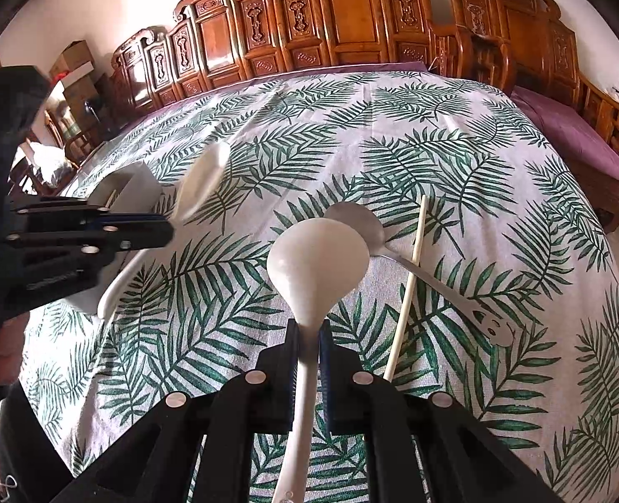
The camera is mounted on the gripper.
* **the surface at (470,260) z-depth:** 16.3 cm.
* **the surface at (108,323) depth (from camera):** 19.4 cm.
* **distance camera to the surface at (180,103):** 115.6 cm.
